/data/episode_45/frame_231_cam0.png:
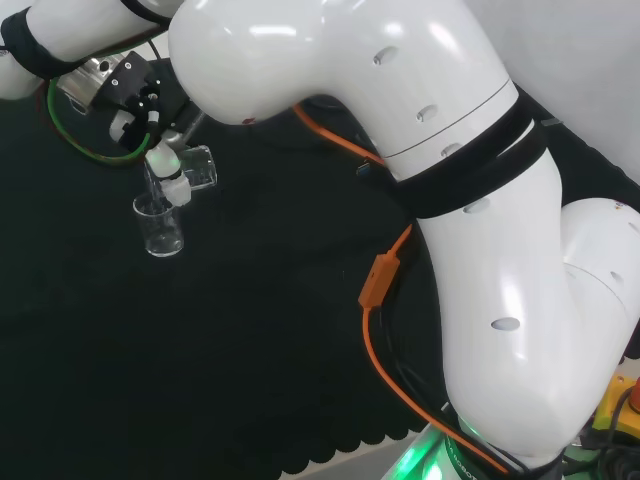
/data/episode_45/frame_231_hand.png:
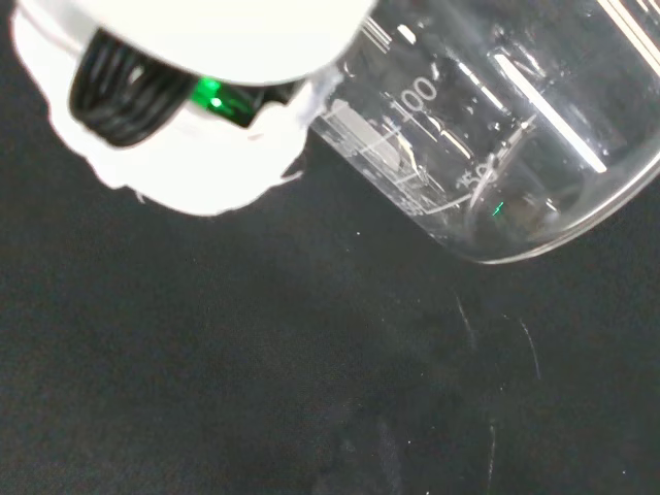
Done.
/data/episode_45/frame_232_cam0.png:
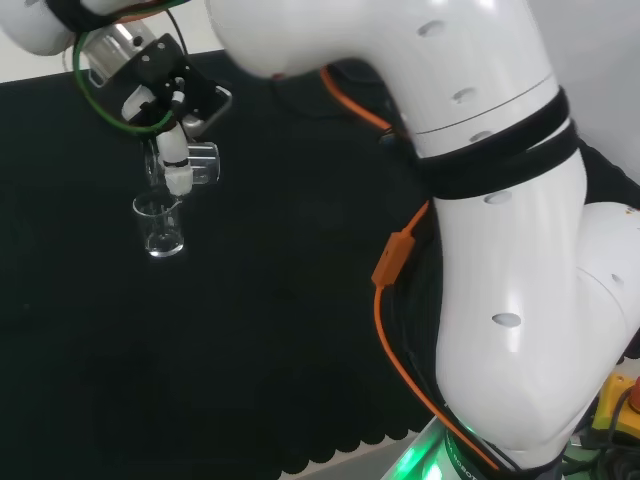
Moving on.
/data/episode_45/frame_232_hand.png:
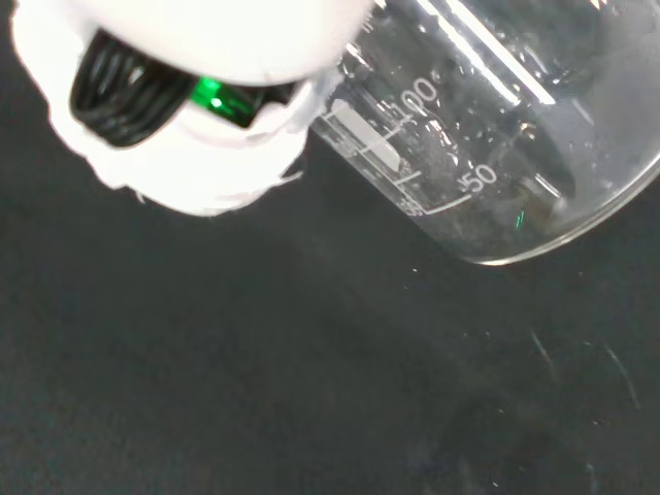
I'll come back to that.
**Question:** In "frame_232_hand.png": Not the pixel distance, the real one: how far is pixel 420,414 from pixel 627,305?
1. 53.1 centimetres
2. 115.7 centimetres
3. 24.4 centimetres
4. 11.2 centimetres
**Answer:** 4. 11.2 centimetres

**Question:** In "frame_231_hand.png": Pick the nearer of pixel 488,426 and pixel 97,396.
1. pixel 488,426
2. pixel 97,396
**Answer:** 2. pixel 97,396

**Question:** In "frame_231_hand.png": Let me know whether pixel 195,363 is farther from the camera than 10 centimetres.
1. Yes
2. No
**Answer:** 1. Yes

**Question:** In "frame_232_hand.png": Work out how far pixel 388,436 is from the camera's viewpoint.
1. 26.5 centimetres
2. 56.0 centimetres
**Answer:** 1. 26.5 centimetres

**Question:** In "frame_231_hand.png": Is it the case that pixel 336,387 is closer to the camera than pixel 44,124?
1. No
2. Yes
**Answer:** 1. No

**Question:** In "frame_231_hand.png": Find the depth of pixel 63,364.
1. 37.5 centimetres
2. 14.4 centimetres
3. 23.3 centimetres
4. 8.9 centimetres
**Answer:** 3. 23.3 centimetres

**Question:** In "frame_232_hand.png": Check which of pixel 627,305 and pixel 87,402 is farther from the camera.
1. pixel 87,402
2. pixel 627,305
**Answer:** 2. pixel 627,305

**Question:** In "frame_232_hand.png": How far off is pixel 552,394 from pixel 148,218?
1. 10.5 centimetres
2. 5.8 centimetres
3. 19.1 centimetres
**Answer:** 3. 19.1 centimetres

